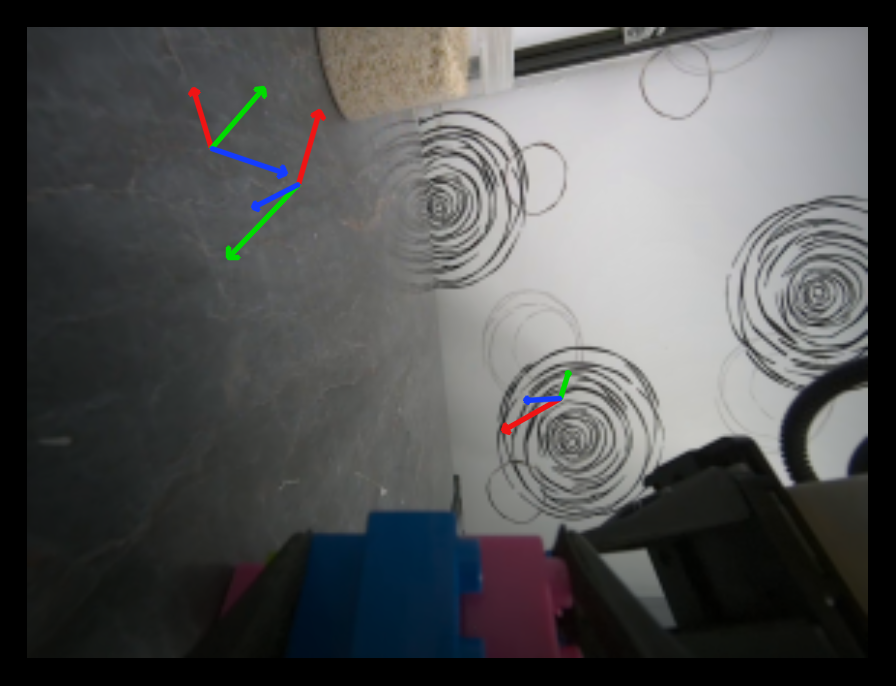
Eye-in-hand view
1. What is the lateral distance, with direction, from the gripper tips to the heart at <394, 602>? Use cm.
0.7 cm to the left
